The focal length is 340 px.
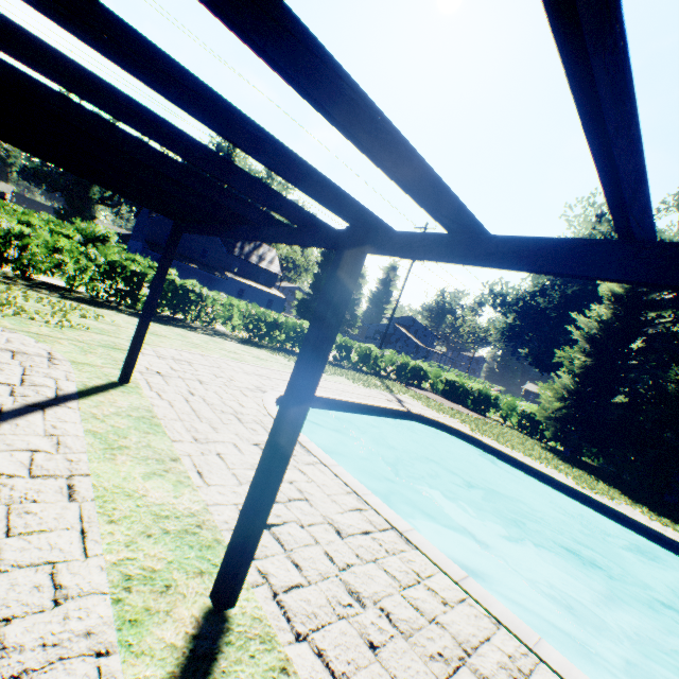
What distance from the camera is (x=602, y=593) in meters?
10.3

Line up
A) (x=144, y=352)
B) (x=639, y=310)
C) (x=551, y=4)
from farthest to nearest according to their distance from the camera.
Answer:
1. (x=639, y=310)
2. (x=144, y=352)
3. (x=551, y=4)

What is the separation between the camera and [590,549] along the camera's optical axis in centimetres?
1070

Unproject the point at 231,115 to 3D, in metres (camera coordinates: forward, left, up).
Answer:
(1.76, 0.56, 1.17)

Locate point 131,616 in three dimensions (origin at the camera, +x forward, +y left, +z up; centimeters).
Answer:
(229, 140, -187)

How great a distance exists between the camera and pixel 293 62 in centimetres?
111

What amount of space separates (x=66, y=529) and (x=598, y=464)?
26218 mm

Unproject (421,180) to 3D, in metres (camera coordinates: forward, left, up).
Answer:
(1.63, -0.40, 0.76)

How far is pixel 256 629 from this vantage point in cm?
252

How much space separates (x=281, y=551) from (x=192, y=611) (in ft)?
3.49

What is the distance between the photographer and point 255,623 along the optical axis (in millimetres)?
2564

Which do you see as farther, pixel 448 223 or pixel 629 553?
pixel 629 553

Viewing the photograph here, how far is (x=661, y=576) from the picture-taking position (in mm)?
9531

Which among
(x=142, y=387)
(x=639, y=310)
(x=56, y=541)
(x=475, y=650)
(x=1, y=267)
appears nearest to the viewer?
(x=56, y=541)

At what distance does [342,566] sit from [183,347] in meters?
8.84

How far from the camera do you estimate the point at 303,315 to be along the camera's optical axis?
51719 mm

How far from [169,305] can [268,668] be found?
14.3 meters

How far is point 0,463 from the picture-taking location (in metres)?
3.19

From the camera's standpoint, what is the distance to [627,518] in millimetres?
10266

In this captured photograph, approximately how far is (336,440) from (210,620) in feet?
31.5

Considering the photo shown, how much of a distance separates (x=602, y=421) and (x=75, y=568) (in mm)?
21115

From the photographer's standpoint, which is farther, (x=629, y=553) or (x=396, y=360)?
(x=396, y=360)

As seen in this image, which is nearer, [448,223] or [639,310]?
[448,223]
